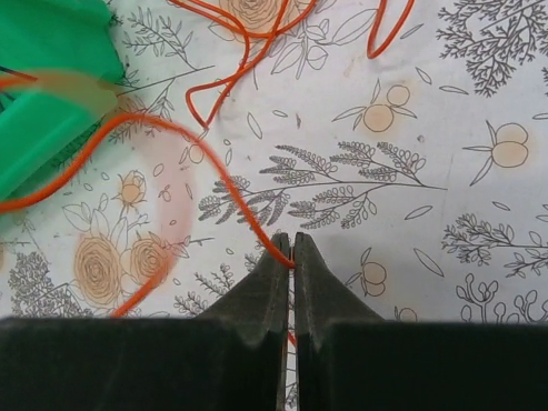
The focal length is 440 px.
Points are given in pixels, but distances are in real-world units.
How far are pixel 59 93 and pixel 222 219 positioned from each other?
9.0 cm

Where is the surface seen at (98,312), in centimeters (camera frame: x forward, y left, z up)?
(25.5, 10.0, -6.1)

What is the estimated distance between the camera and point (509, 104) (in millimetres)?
140

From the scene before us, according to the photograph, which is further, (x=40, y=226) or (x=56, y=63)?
(x=40, y=226)

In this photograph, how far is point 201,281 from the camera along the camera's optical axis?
214 mm

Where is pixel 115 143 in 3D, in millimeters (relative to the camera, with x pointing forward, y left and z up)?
(236, 85, 33)

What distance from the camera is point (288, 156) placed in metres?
0.184

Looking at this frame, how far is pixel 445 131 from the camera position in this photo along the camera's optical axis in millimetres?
151

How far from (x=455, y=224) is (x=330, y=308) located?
0.087m

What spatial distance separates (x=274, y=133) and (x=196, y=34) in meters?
0.063

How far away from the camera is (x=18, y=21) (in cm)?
17.2

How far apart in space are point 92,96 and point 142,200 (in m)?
0.059

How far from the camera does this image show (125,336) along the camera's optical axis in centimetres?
3.5

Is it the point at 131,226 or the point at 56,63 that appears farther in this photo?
the point at 131,226

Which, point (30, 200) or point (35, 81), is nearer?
point (35, 81)

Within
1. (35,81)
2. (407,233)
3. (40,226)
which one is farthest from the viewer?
(40,226)

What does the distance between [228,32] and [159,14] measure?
4.4cm

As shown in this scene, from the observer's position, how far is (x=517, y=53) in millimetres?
137

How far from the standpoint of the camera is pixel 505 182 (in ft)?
0.469

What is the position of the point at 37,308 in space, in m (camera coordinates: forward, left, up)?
(0.285, 0.150, -0.065)

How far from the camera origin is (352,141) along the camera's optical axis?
169mm

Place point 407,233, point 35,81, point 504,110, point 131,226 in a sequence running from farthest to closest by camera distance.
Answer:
point 131,226 > point 35,81 > point 407,233 > point 504,110

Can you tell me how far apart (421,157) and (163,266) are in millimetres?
138
